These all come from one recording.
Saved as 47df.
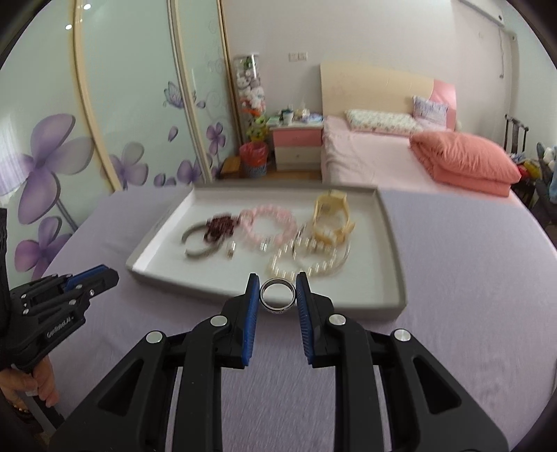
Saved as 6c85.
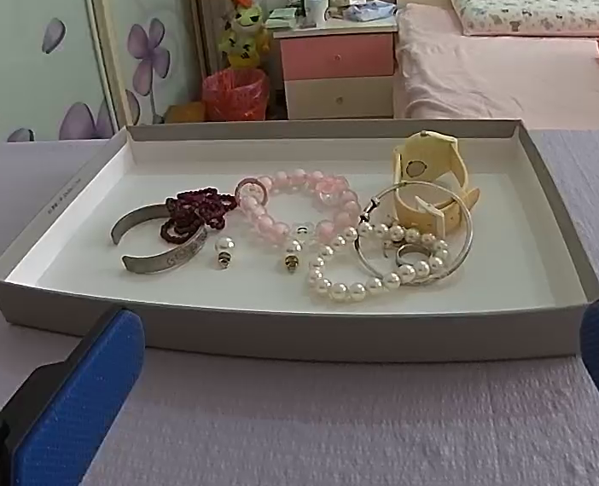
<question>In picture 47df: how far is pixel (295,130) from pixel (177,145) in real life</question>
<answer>1.02 meters</answer>
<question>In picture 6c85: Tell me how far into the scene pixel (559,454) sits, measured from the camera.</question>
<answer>0.19 meters</answer>
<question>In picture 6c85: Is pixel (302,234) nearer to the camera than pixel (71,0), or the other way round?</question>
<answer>pixel (302,234)</answer>
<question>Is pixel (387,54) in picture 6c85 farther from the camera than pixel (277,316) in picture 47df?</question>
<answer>yes</answer>
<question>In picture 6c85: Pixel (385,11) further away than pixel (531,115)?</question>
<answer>yes</answer>
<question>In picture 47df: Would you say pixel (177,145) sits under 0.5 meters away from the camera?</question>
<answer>no</answer>
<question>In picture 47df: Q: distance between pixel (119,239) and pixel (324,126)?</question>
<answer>1.78 meters</answer>
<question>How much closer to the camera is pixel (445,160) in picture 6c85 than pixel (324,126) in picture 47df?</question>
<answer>1.34 meters</answer>
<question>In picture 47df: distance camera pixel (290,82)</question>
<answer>1.76 meters</answer>
